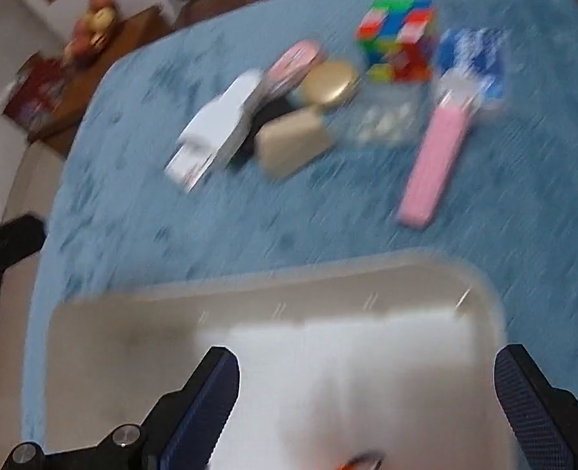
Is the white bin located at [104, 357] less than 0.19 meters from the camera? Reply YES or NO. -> NO.
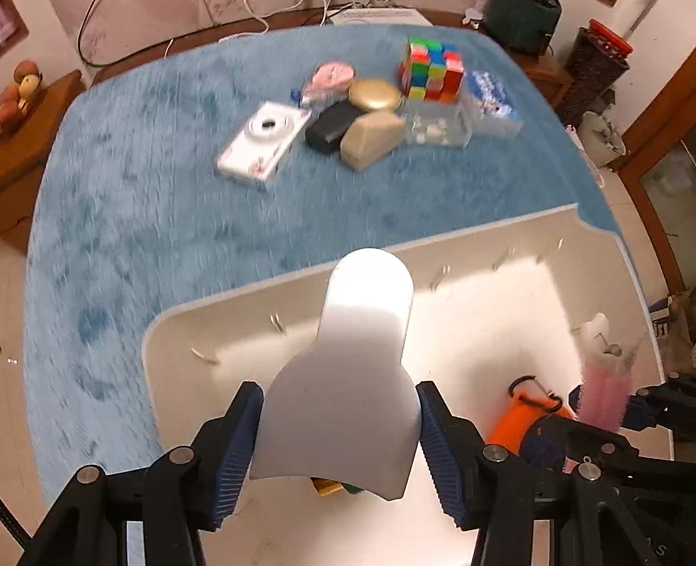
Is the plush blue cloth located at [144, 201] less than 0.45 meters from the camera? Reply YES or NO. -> YES.
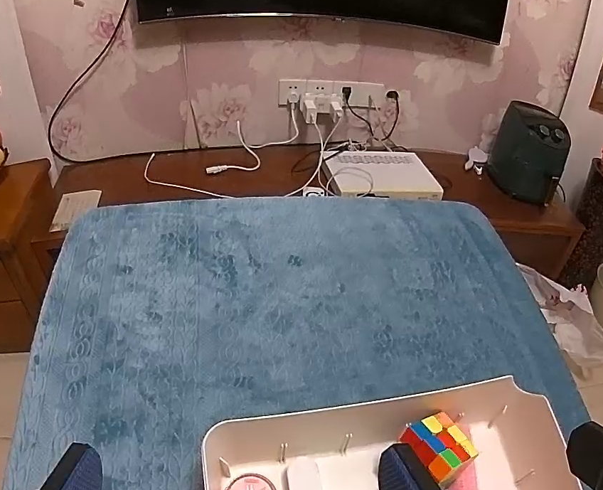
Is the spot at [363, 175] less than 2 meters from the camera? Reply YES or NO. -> YES.
